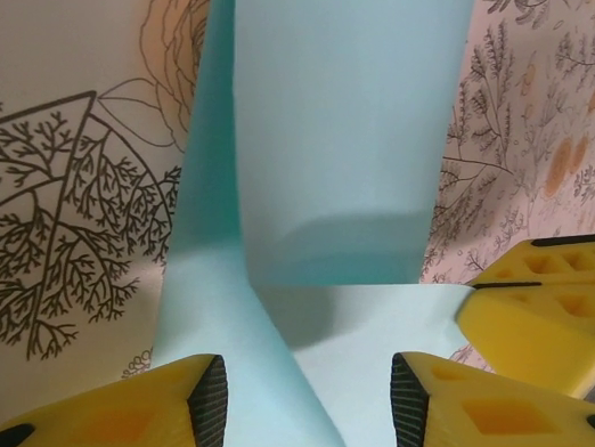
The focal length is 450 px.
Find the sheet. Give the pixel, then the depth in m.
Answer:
(332, 106), 0.114 m

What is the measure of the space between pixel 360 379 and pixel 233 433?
55mm

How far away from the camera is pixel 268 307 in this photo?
4.85 inches

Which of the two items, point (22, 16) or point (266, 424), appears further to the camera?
point (266, 424)

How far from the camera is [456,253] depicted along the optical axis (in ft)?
0.667

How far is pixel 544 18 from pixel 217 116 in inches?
6.67

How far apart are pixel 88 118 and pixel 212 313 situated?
5.5cm

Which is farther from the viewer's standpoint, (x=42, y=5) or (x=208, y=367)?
(x=208, y=367)

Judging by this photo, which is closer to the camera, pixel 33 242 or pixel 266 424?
pixel 33 242

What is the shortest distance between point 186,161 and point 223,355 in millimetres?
54

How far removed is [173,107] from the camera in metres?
0.082

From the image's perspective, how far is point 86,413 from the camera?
6.8 centimetres

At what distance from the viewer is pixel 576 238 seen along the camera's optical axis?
0.505 ft

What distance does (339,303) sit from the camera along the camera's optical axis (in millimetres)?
141

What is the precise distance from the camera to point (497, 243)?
0.240m

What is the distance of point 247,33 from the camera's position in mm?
88

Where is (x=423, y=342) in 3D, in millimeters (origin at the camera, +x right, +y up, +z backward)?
(48, -46, -171)

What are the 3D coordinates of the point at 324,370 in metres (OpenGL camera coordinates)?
(0.009, -0.049, -0.149)
